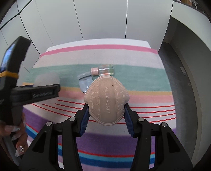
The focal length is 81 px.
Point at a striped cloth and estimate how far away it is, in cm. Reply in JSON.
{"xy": [132, 81], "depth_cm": 21.0}
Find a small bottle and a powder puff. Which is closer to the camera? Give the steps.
Small bottle: pixel (105, 69), depth ≈ 22.0 cm
Powder puff: pixel (106, 101), depth ≈ 10.6 cm
Compare the depths: 10.6 < 22.0
Closer to the camera: powder puff
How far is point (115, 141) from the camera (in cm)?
14.0
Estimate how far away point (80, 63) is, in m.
0.26
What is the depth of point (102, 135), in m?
0.15
